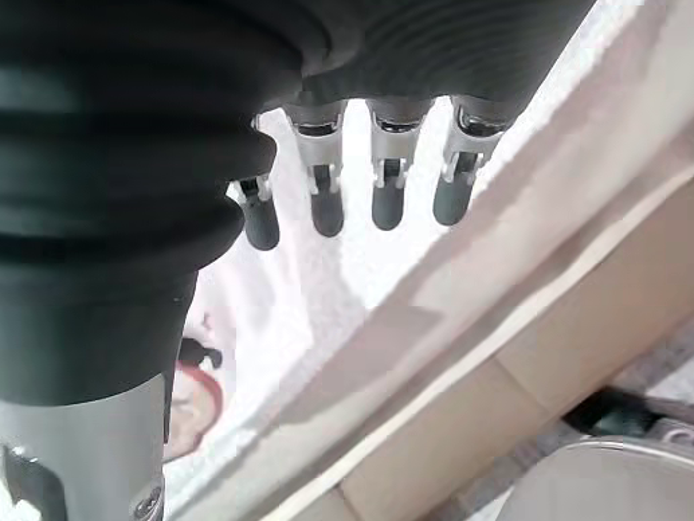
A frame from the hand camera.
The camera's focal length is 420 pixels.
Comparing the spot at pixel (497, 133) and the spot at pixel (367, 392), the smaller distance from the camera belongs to the spot at pixel (497, 133).
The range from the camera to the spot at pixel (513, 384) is 15.7 inches.
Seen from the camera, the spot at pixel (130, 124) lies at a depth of 2.0 inches.
